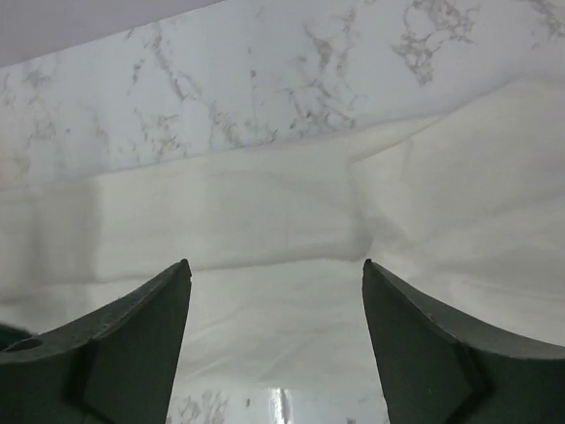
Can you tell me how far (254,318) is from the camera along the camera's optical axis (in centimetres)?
32.2

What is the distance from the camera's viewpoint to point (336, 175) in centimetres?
32.6

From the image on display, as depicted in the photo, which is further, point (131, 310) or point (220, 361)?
point (220, 361)

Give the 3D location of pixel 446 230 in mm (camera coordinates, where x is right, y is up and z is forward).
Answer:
(128, -14, 296)

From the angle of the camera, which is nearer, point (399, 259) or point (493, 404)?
point (493, 404)

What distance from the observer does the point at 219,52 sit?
381mm

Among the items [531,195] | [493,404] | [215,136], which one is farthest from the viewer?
[215,136]

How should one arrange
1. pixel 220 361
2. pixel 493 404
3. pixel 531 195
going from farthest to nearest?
1. pixel 220 361
2. pixel 531 195
3. pixel 493 404

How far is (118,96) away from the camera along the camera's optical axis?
404 mm

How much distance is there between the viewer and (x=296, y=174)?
33.5 centimetres

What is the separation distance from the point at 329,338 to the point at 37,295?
0.30 metres

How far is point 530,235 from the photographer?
280 mm

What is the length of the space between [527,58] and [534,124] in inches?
2.18

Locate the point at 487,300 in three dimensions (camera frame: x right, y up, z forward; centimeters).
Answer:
(15.2, -6.6, 28.0)

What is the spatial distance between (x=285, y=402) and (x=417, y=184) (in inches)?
8.09

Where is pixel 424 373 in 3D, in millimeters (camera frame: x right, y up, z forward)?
(33, -38, 87)

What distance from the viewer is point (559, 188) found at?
281mm

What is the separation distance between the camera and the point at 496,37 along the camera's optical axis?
1.026 feet

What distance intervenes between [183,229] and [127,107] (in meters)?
0.15

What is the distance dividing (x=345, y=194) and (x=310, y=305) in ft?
0.32

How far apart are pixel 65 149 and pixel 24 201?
2.89 inches

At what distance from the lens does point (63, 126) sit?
417mm
